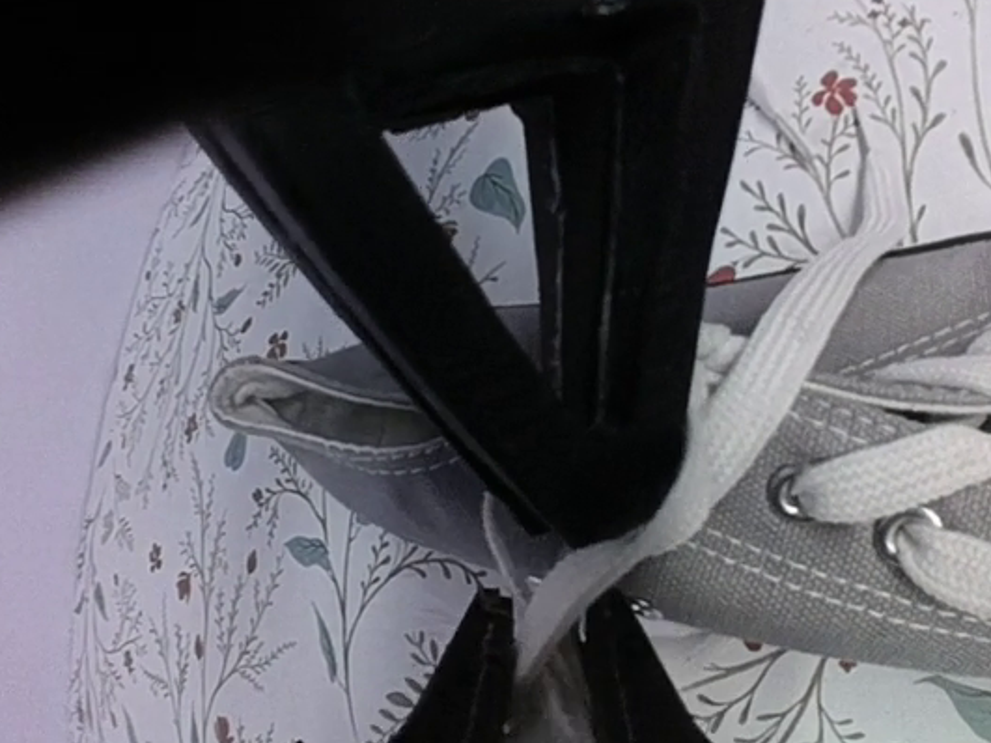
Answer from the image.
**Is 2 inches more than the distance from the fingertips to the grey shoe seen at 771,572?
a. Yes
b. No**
a

